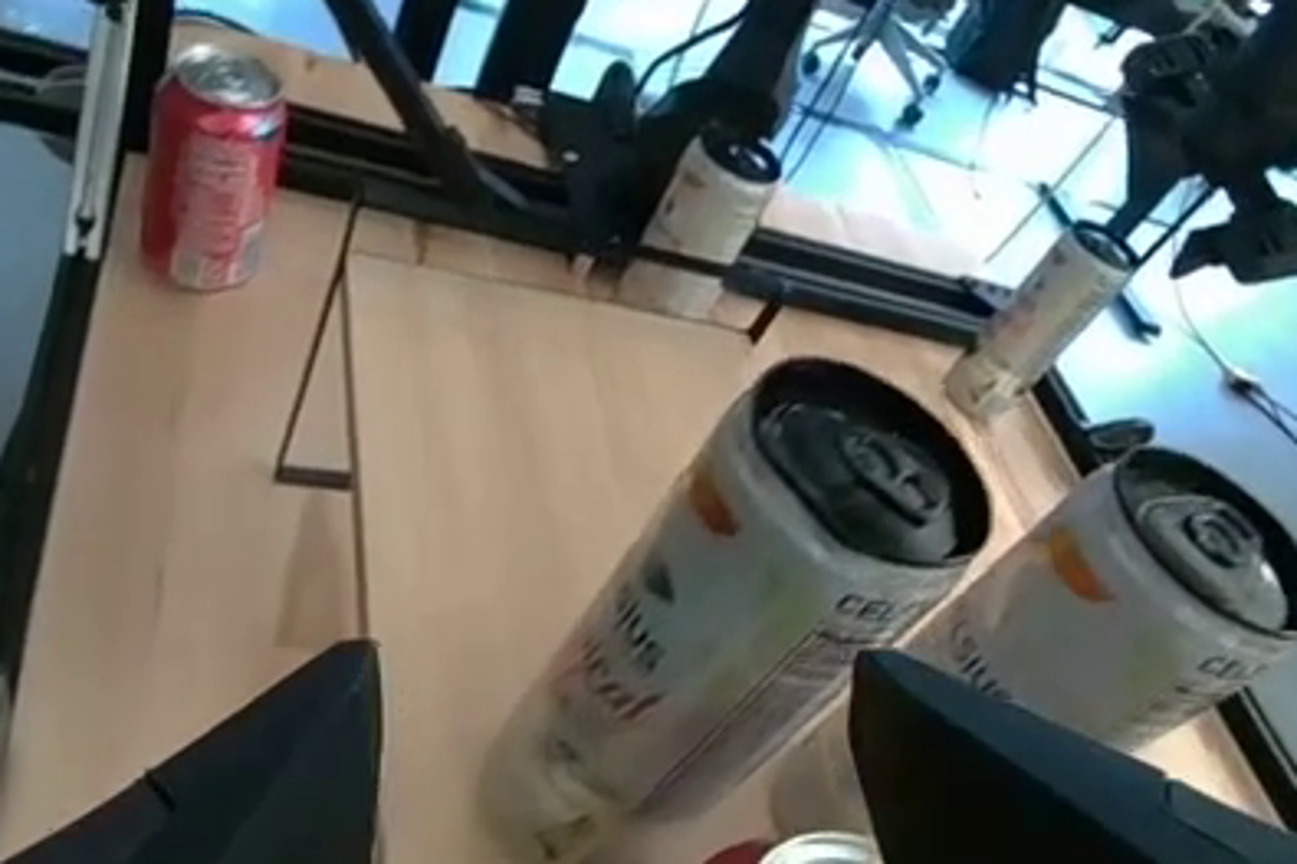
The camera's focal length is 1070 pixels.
If this photo were flipped top-to-bottom, would the white can @ [1075, 284] appear to the right or left of the slim can @ [812, 537]?
=> right
If you covered the half of the photo that doesn't show the red can @ [215, 152], which half would stay visible, right or left?
=> left
If I want a cropped picture showing the slim can @ [812, 537] without the red can @ [215, 152], should I cut from the right or left side?
=> left
With col = 1 - int(2 * x / width), which index would the white can @ [1075, 284] get, column 1 or column 0?
=> column 0
